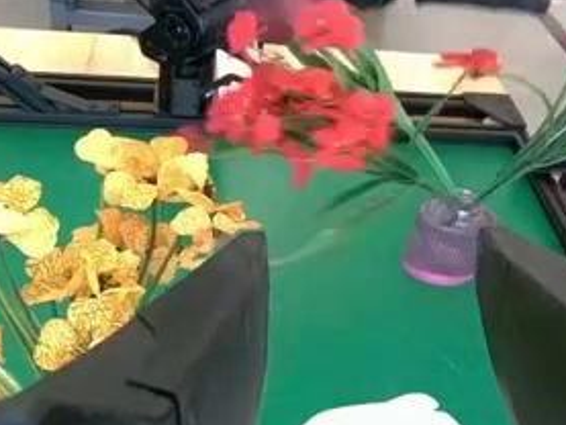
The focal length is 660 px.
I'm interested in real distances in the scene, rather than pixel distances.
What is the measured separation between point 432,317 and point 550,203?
20.5 centimetres

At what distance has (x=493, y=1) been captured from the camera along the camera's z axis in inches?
16.01

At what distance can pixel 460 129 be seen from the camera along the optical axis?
0.735 m

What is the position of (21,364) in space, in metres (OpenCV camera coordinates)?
(-0.093, 0.054, 0.244)

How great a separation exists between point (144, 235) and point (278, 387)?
0.265 m

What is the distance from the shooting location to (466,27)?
8.752ft

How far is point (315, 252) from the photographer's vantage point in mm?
598

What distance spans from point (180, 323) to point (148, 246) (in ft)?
0.650

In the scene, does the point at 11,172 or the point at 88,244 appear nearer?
the point at 88,244

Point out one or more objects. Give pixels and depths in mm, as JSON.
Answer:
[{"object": "small purple vase", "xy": [446, 238], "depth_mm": 541}]

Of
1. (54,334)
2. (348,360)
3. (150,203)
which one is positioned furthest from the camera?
(348,360)

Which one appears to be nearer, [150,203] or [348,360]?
[150,203]

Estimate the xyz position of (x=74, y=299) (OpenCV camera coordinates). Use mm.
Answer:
(-75, 31, 244)

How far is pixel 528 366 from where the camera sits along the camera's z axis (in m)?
0.087

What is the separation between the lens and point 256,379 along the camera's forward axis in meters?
0.097

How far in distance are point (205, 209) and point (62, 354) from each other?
0.076 metres

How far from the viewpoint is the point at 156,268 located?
10.71 inches

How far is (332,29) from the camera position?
15.64 inches
